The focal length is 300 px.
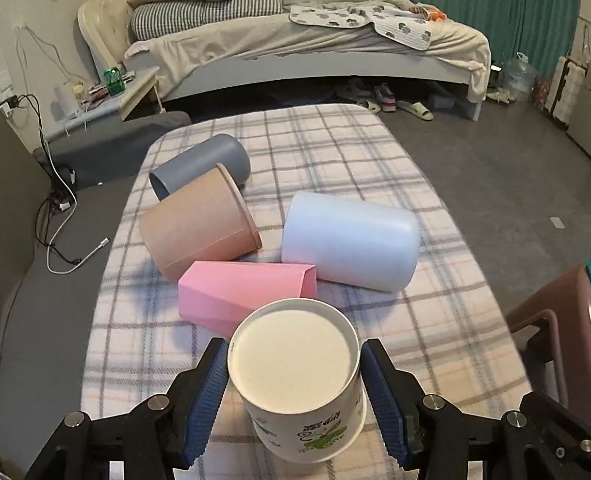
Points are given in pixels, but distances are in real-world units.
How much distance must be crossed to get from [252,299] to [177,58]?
1.485 metres

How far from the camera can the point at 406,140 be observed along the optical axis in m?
1.368

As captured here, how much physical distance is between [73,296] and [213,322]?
52.7cm

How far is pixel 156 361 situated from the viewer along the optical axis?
0.219 m

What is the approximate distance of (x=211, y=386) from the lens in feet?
0.281

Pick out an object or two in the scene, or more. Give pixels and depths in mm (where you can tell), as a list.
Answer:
- grey cup (202, 168)
- white cup (351, 240): 216 mm
- plaid-covered table (426, 325): 226 mm
- tan cup (199, 228): 229 mm
- pink faceted cup (247, 294): 193 mm

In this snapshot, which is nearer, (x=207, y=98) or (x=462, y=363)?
(x=462, y=363)

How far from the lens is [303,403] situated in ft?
0.310

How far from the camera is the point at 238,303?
191 millimetres

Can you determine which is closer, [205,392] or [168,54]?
[205,392]

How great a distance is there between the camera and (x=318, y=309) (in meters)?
0.121

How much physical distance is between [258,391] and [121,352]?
7.77 inches

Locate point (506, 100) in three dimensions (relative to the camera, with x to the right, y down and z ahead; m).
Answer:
(1.717, -1.204, 1.803)

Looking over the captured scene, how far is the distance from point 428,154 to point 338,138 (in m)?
1.058

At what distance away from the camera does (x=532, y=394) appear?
3.58 inches

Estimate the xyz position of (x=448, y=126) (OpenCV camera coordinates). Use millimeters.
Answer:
(882, -679, 1489)

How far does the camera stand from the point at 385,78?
1.644m

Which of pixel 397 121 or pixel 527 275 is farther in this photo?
pixel 397 121
